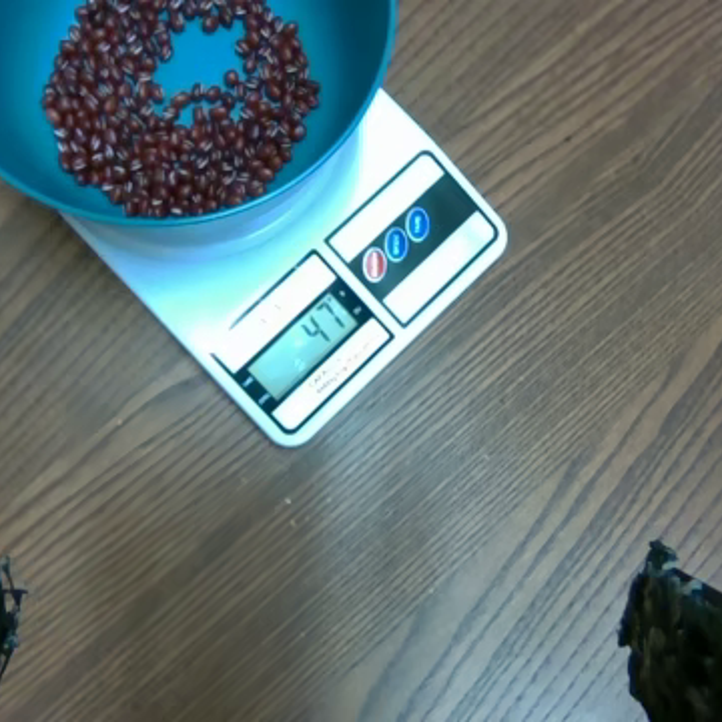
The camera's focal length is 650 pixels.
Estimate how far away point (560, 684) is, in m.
0.31
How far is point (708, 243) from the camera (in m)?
0.34
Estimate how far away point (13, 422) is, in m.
0.30
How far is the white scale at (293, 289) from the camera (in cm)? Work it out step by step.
Real span ≈ 15.1 cm
Edges: (178, 337), (411, 120)
Span in the image = √((411 - 178)² + (337 - 120)²) = 318 px
Distance = focal length × real span / span in the image = 650 × 15.1 / 318 = 30.9 cm
